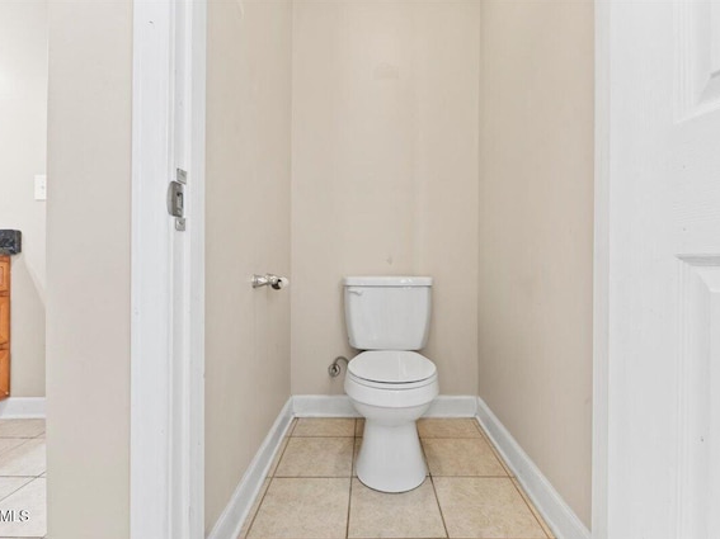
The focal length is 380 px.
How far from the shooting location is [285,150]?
1.82 m

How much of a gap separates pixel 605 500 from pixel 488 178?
4.47 feet

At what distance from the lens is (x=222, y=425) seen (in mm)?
1001

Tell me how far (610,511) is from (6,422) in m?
2.49

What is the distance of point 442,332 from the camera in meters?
1.96

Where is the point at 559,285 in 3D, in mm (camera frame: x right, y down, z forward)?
(589, 49, 1108)

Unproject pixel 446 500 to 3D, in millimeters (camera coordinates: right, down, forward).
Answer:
(286, 763, 1248)

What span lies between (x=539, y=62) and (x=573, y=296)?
790mm

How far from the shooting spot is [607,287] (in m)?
0.76

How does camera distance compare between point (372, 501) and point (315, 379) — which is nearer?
point (372, 501)

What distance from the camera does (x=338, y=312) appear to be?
197 centimetres

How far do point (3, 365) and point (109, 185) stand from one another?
192 centimetres

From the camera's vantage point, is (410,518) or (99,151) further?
(410,518)

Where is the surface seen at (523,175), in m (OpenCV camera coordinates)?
(0.60, -0.34, 1.37)

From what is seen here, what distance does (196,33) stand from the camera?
2.29 feet

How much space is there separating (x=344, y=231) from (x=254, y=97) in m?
0.82

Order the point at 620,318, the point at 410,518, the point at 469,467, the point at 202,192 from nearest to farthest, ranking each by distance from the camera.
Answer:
the point at 620,318, the point at 202,192, the point at 410,518, the point at 469,467

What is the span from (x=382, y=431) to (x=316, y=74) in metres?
1.73

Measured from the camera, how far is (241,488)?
1136 mm

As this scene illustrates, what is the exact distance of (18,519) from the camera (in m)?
1.14

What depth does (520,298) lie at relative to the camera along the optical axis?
140 centimetres

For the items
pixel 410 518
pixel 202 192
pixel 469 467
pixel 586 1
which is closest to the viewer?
pixel 202 192

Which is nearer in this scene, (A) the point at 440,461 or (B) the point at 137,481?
(B) the point at 137,481
